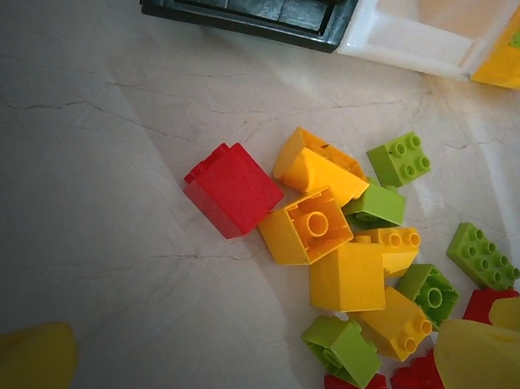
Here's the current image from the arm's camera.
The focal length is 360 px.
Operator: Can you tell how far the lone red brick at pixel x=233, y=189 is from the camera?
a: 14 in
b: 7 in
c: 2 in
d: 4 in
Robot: b
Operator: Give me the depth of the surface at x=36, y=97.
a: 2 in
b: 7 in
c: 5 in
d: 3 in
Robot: b
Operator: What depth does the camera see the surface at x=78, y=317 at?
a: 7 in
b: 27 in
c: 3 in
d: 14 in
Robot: a
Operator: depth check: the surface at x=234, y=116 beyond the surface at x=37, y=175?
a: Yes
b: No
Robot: a
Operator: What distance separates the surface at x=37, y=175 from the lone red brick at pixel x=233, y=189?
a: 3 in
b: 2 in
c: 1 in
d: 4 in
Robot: d
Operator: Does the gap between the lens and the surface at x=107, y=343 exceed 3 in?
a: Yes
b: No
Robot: a
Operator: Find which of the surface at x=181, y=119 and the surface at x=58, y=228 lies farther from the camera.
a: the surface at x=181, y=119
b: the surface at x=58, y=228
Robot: a
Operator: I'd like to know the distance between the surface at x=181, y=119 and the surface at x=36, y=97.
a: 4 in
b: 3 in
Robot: b
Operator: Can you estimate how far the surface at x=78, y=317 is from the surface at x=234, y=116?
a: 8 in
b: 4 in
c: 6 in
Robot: c
